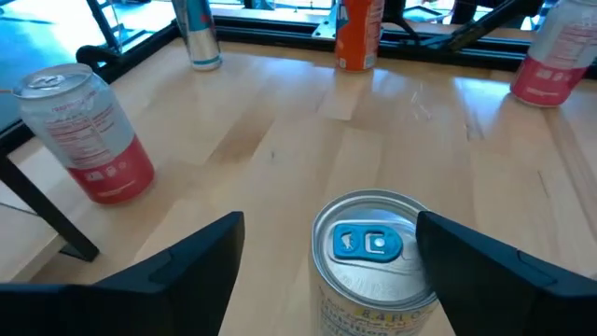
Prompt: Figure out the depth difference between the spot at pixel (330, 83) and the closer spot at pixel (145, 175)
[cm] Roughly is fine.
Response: 15

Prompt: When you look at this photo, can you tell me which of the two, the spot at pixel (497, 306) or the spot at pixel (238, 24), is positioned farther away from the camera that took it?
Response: spot at pixel (238, 24)

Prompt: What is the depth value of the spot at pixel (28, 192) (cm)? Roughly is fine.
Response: 20

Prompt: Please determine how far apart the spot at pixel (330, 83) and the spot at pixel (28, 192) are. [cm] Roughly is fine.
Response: 37

